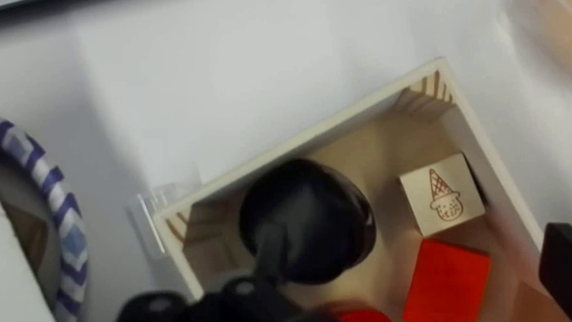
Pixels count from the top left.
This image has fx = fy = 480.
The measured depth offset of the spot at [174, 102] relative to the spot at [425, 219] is 4.2cm.
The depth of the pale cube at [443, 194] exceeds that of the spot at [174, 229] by 2.9cm.
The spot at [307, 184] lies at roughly 18.6cm from the camera.
